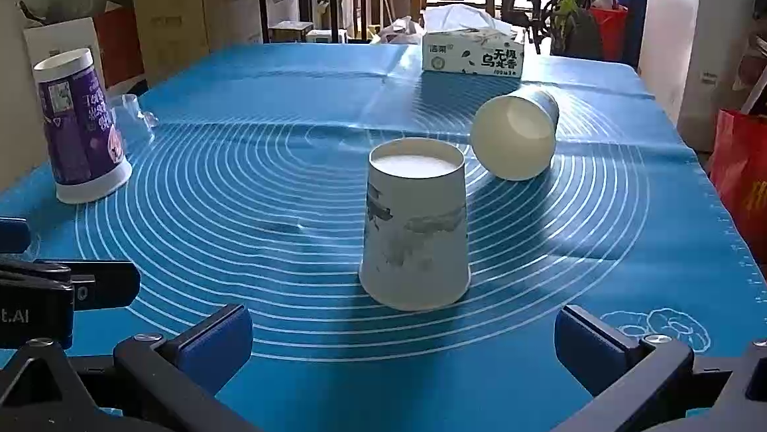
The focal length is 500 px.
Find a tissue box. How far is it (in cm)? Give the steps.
Pixel: (476, 52)
Edges: (422, 46), (523, 54)
Span in the image = √((523 - 422)² + (54 - 46)²) = 101 px
True span ≈ 13.1 cm
Depth = focal length × true span / span in the image = 500 × 13.1 / 101 = 64.9 cm
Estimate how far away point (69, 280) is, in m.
0.14
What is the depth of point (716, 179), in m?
1.07
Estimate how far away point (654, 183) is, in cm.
40.0
